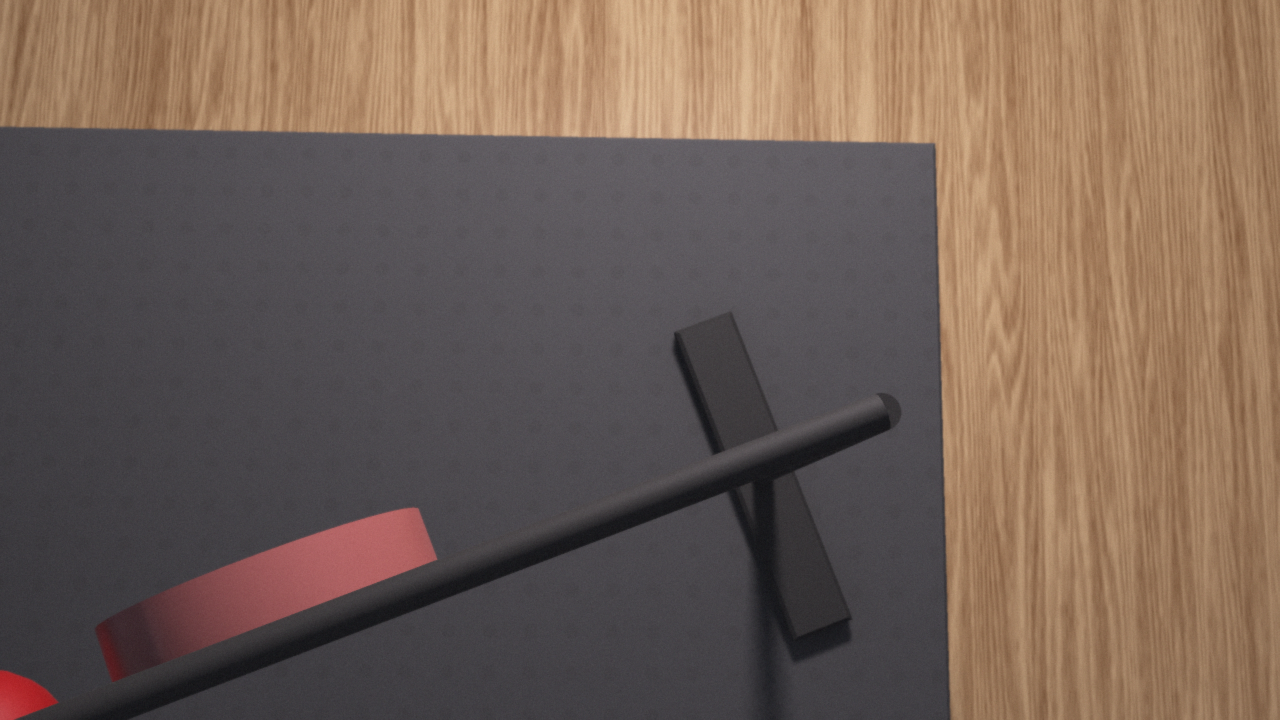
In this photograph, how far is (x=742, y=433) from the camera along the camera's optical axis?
608mm

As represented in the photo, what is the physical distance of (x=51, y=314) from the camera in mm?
621

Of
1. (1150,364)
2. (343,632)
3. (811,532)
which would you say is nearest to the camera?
(343,632)

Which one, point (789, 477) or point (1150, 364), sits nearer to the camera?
point (789, 477)

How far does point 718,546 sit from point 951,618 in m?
0.680

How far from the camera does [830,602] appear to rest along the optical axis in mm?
596

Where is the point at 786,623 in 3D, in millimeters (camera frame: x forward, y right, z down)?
(600, 70, 126)

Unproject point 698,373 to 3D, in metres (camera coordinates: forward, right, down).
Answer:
(0.612, 0.029, 0.007)

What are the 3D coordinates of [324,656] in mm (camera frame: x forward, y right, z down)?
(599, -151, 142)

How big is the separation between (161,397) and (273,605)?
314 millimetres

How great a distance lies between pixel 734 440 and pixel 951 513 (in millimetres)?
687

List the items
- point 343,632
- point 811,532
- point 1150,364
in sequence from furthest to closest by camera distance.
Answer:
point 1150,364
point 811,532
point 343,632

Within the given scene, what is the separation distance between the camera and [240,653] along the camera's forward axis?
32.0cm

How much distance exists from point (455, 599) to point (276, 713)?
0.325 ft

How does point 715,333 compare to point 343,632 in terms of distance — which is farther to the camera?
point 715,333

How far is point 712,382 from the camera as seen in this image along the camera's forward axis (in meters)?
0.611

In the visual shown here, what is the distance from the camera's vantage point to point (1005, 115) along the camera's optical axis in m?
1.295

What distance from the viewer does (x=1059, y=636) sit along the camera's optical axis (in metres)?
1.216

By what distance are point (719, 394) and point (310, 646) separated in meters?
0.318

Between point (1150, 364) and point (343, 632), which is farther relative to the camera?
point (1150, 364)

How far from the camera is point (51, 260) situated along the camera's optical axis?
2.050 ft

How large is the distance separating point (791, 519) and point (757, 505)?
0.69 inches

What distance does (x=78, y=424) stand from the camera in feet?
2.011
